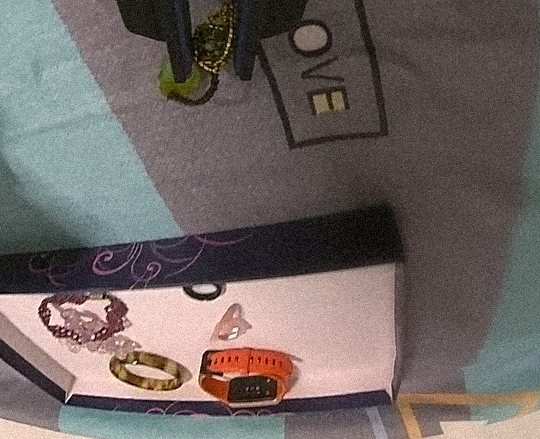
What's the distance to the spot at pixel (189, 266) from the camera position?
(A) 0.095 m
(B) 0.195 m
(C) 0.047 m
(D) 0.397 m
B
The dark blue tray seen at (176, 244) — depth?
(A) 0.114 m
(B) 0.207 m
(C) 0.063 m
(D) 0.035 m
B
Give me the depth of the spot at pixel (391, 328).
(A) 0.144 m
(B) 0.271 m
B
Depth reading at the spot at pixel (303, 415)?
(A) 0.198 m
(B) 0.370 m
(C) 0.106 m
B
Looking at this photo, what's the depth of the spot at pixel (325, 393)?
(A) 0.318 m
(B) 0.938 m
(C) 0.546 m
A
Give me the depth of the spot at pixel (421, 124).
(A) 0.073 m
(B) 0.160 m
B
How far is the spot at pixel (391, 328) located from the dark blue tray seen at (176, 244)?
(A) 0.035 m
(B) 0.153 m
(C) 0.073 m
B
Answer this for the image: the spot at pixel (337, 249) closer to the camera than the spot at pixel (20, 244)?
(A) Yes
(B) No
A
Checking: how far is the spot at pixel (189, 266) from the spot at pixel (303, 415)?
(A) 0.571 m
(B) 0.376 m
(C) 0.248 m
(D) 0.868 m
C
